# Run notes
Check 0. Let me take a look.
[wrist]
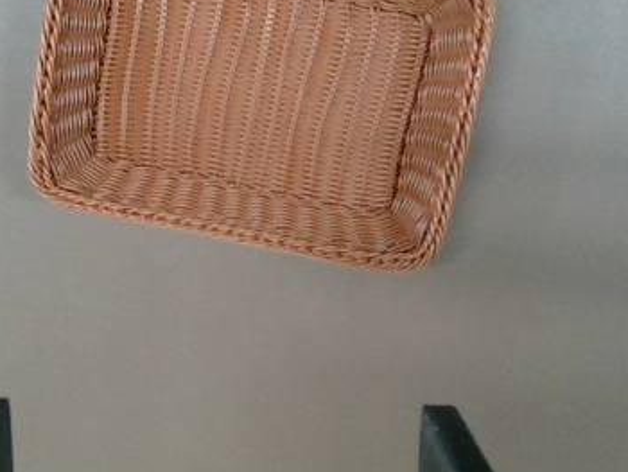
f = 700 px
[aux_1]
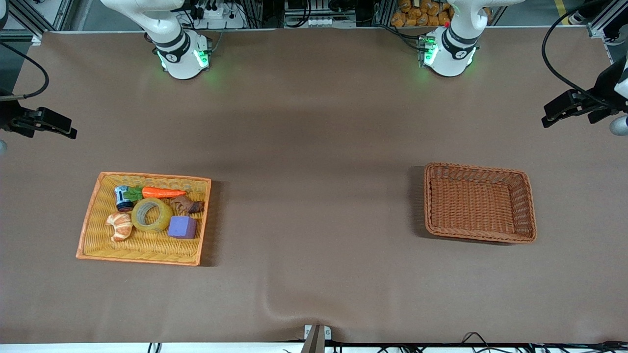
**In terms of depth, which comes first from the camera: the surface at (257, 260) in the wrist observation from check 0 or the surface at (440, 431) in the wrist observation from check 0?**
The surface at (440, 431) in the wrist observation from check 0.

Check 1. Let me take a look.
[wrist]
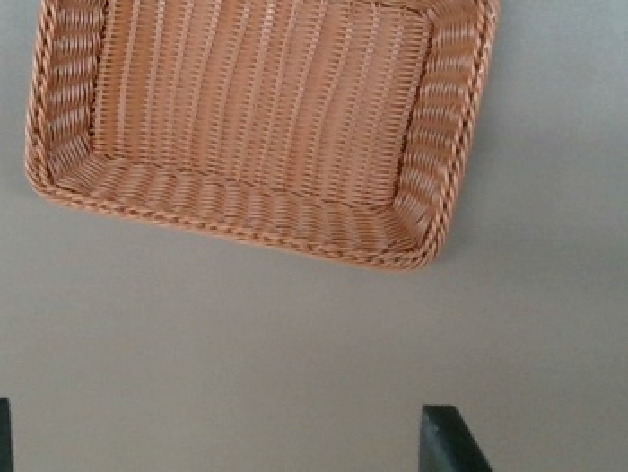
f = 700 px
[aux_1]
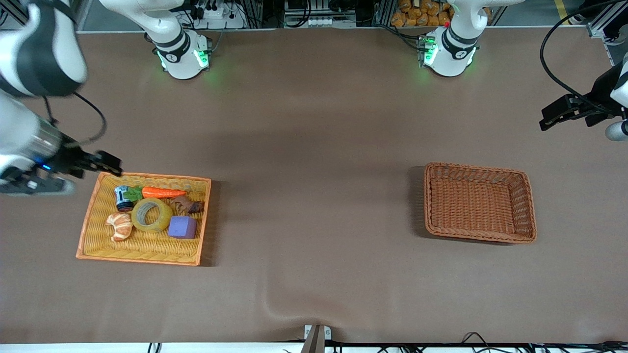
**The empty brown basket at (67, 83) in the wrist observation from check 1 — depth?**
0.548m.

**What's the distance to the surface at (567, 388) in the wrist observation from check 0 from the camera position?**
0.686m.

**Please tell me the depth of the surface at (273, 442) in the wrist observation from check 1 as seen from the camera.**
0.682m.

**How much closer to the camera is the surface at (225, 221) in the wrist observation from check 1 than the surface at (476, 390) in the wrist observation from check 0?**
0.114m.

